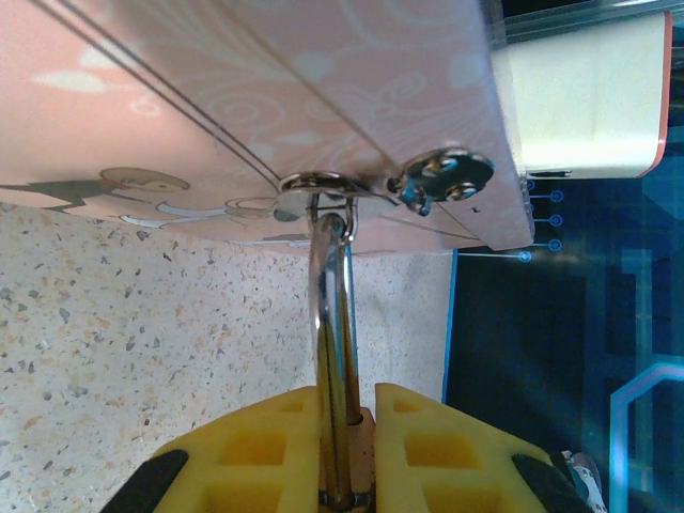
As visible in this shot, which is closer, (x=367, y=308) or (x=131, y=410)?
(x=131, y=410)

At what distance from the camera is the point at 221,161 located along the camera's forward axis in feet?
0.20

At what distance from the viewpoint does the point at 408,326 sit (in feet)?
1.32

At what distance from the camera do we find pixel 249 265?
18.1 centimetres

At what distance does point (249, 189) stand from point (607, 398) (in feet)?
2.01

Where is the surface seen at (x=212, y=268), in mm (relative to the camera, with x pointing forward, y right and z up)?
(160, -50, -5)

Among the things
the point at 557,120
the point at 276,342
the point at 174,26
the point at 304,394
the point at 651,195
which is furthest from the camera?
the point at 651,195

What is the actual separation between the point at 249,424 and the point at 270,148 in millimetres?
47

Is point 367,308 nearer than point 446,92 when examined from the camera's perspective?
No

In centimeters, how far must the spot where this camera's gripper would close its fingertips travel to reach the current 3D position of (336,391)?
3.2

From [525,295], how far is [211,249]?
544 millimetres

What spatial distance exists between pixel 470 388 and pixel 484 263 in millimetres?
187

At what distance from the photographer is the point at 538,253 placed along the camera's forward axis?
1.983 feet

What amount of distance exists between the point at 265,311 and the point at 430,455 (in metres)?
0.13

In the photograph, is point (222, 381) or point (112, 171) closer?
point (112, 171)

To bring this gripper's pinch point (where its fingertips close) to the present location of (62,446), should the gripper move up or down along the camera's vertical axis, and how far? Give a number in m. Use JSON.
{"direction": "down", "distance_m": 0.017}

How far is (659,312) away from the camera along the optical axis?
20.75 inches

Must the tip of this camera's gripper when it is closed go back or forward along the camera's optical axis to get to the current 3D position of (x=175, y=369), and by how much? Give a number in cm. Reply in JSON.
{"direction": "forward", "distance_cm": 5.3}

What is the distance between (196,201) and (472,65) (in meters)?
0.06

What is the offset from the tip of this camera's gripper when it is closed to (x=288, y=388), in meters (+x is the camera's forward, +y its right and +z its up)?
(0.119, -0.029, -0.033)

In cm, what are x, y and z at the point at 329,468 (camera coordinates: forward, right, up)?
(6.5, -0.2, -3.3)

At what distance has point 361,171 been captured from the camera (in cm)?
6.2

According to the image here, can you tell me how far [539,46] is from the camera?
0.39 m

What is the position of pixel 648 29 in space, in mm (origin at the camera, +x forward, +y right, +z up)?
(344, 256, 189)

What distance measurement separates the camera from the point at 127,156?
6.0cm

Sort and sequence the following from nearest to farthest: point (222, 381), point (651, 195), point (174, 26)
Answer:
1. point (174, 26)
2. point (222, 381)
3. point (651, 195)

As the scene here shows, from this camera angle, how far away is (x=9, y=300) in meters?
0.10
